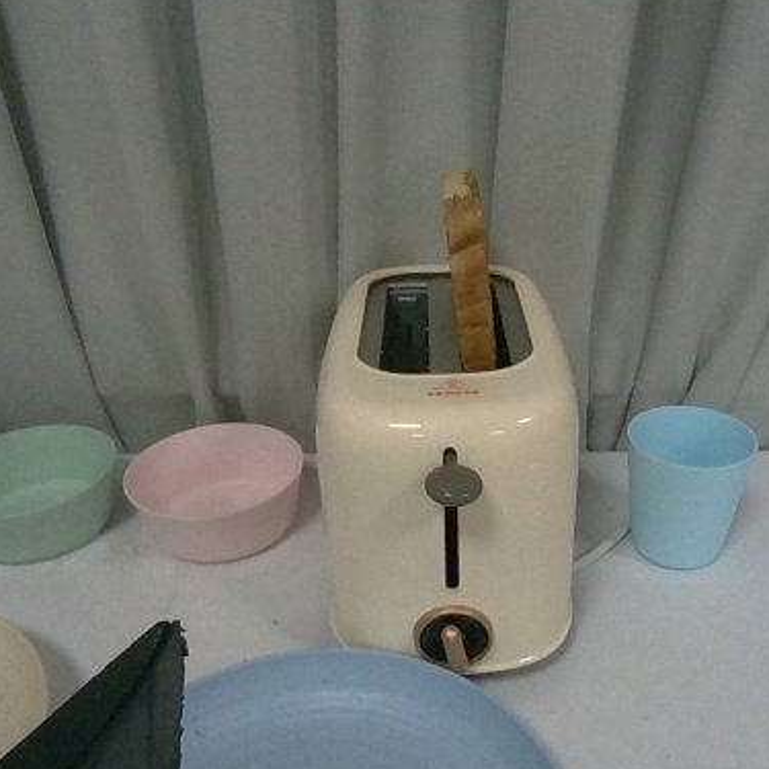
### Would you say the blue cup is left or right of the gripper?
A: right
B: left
A: right

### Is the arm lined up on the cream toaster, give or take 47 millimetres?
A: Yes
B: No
B: No

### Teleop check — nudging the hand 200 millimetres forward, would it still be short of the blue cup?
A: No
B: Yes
B: Yes

